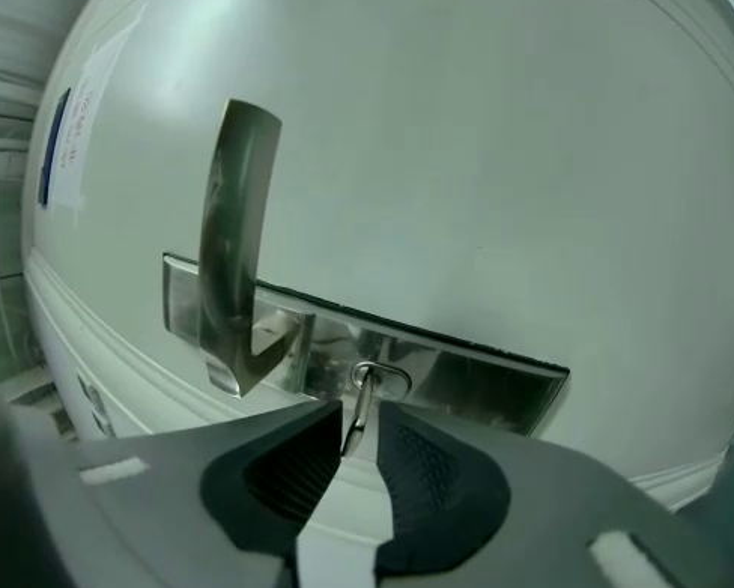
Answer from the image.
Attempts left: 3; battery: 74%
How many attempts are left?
There are 3 attempts left.

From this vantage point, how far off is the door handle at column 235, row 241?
3.0 inches

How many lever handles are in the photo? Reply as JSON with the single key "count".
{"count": 1}

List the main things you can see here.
door, lever handle, metal plate, key, gripper fingers, paper

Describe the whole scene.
A wrist or hand-held gripper camera looks closely at a pale door that appears tilted in the view. A shiny metal plate on the door carries a lever handle and a keyhole with a key in it, and the gripper's dark-padded fingers are on either side of the key. A sheet of paper with writing is stuck to the door at the upper left.

